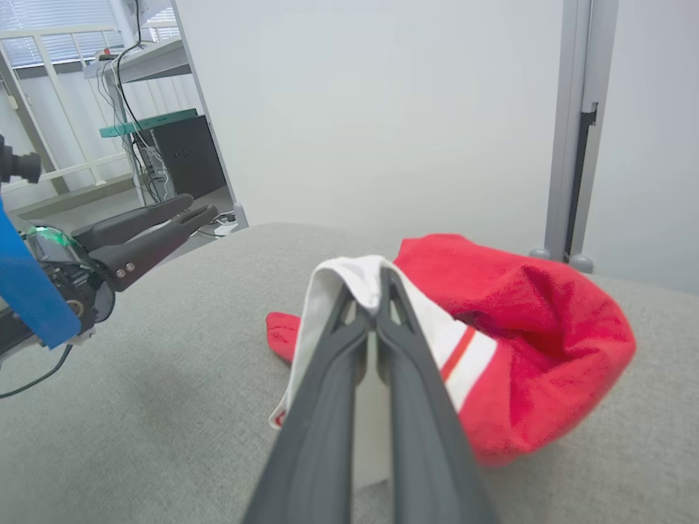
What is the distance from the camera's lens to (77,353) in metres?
0.390

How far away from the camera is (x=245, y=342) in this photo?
342 mm

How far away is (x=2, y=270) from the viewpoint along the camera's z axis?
0.172 m

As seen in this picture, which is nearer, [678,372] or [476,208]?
[678,372]

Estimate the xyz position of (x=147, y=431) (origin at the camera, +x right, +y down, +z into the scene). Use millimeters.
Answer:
(-156, 131, 280)

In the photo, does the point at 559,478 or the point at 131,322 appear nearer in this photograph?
the point at 559,478

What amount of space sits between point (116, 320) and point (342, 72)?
62.4 centimetres

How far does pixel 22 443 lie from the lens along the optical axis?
297 millimetres

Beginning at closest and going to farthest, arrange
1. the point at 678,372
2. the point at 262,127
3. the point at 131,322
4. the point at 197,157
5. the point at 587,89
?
the point at 678,372
the point at 131,322
the point at 587,89
the point at 262,127
the point at 197,157

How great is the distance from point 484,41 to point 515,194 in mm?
263

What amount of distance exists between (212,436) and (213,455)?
1.5 cm

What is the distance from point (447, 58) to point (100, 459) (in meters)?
0.699

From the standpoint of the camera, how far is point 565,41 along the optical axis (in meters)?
0.480

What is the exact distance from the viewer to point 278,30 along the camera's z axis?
80.1cm

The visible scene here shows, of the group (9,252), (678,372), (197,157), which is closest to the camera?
(9,252)

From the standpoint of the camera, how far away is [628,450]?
0.615ft

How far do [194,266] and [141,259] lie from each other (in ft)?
0.837

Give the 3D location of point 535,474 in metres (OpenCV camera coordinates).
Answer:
(0.104, 0.119, 0.189)

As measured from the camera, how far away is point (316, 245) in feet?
1.726

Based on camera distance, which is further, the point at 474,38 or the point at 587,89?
the point at 474,38

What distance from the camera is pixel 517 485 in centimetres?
18.6

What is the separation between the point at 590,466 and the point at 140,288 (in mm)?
529

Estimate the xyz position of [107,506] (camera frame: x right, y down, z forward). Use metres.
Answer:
(-0.159, 0.161, 0.235)
